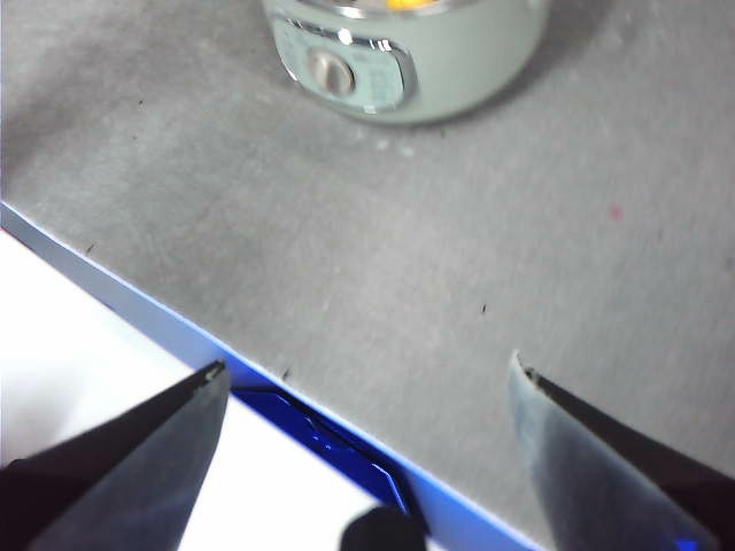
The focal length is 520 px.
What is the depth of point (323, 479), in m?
0.375
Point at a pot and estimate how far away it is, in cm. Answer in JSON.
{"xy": [459, 59], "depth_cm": 37.7}
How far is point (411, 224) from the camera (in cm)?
43.1
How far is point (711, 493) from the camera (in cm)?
6.7
